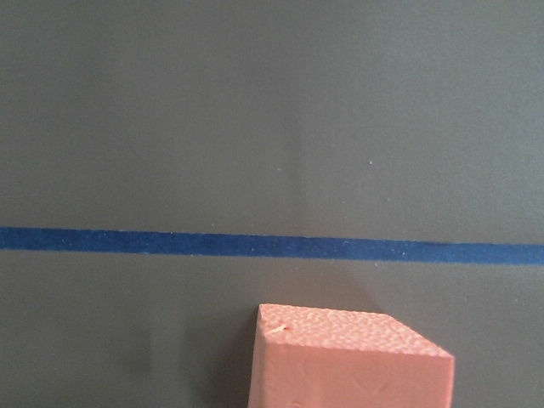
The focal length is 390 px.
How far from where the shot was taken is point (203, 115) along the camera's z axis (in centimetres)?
18.1

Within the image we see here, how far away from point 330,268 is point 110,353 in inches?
4.08

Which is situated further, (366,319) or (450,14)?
(450,14)

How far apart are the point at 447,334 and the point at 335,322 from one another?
66 mm

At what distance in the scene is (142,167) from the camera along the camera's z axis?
178 millimetres

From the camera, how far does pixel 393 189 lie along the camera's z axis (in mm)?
184

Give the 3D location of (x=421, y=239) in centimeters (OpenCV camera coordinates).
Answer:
(6.9, 1.6, 18.4)

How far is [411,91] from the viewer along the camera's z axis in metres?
0.187

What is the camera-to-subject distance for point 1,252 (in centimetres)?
17.1

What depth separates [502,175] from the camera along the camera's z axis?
18.7 centimetres

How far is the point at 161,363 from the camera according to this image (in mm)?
173

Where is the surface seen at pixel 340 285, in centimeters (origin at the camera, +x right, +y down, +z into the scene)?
(3.1, 3.6, 18.0)

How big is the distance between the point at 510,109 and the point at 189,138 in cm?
15.3

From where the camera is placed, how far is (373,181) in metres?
0.184

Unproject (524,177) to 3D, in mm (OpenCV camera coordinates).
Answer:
(120, -14, 188)

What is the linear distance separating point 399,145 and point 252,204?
74 mm

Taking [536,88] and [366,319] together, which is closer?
[366,319]

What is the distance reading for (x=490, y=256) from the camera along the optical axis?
0.186 m

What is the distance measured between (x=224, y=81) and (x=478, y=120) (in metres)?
0.121

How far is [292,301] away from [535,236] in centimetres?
11.9

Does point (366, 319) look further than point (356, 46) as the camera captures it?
No
